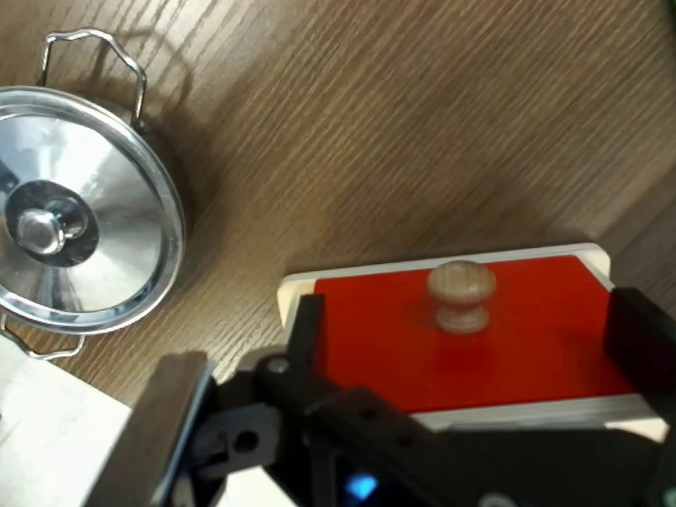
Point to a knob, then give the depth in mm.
(x=462, y=289), 174 millimetres

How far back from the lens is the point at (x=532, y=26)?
193 millimetres

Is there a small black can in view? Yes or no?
no

